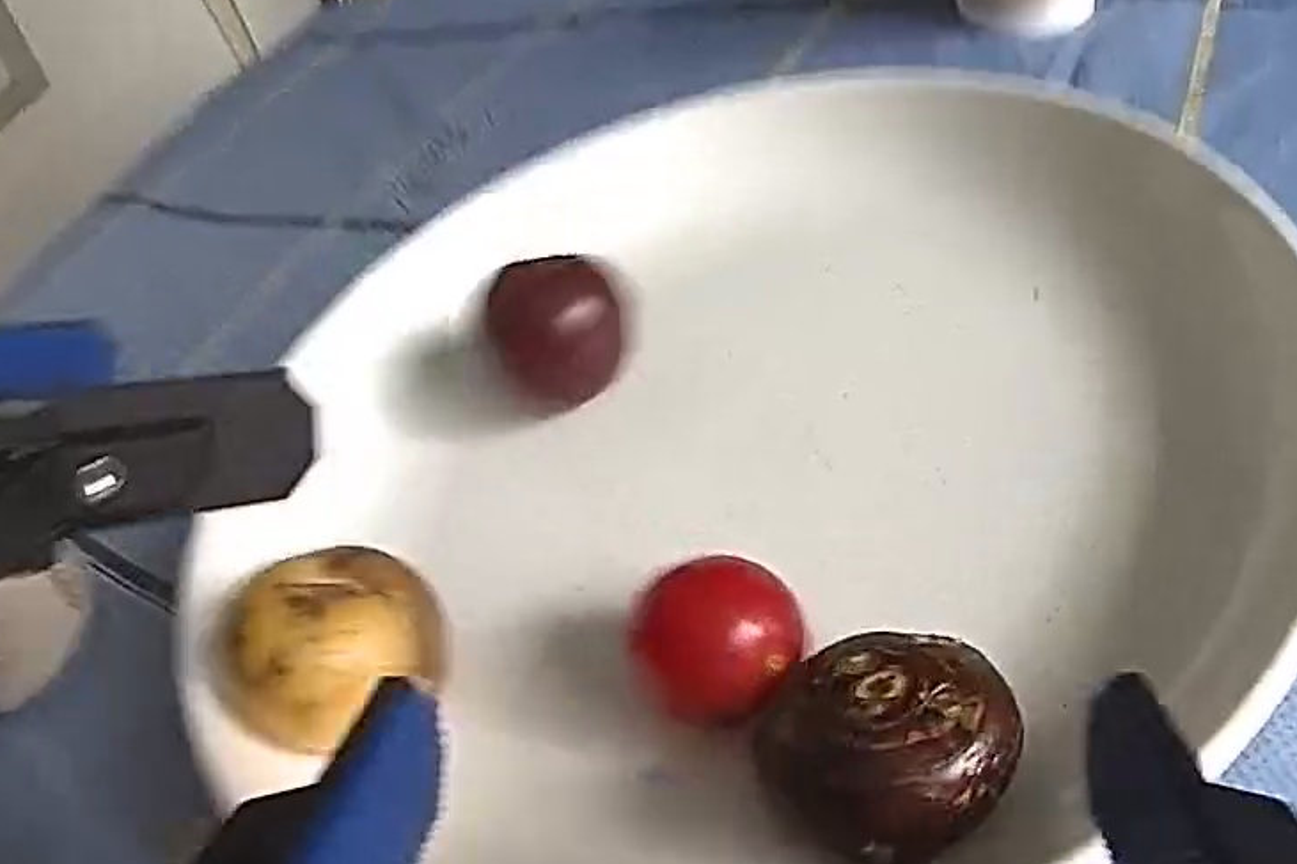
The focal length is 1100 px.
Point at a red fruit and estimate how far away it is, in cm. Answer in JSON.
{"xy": [717, 628], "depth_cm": 18.4}
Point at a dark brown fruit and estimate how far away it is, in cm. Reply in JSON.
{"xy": [895, 740], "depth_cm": 16.1}
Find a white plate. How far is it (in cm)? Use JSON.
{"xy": [992, 364], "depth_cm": 25.3}
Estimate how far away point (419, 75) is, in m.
0.511
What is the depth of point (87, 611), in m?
0.282
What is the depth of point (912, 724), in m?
0.162
